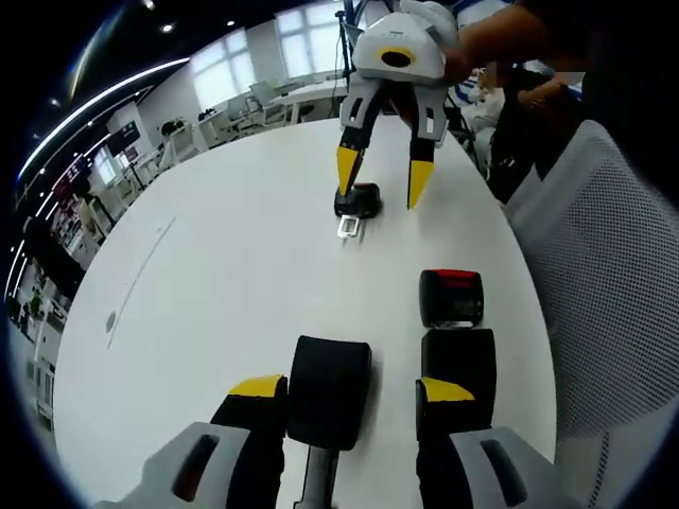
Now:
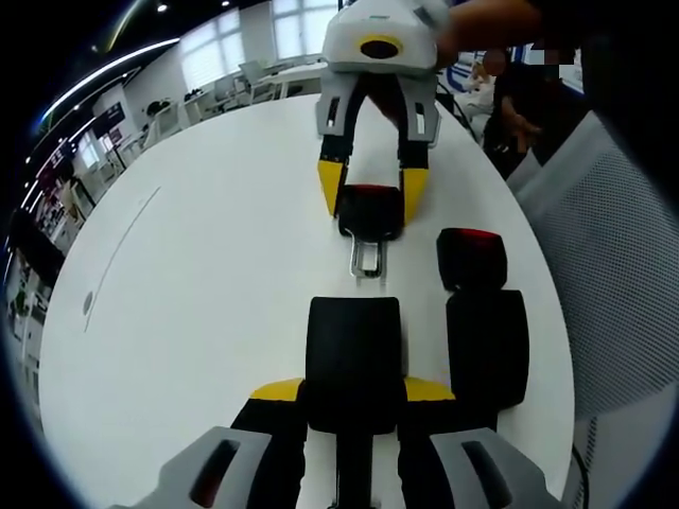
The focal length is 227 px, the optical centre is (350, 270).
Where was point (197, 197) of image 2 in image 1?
[211, 231]
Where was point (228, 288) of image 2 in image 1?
[238, 320]
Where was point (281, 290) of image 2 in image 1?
[282, 323]
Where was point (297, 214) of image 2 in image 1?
[298, 253]
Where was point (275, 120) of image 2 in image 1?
[282, 151]
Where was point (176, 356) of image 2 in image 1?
[193, 375]
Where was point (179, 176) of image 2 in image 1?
[194, 207]
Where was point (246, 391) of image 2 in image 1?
hidden
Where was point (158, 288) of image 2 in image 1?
[177, 315]
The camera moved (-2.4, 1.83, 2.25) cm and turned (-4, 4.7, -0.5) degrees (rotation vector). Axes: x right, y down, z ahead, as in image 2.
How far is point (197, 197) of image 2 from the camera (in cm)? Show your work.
In image 1: (211, 231)
Lens distortion: too large to triangulate
Depth by eye ≈ 24.0 cm
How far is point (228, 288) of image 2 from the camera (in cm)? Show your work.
In image 1: (238, 320)
Lens distortion: too large to triangulate
Depth by eye ≈ 16.7 cm
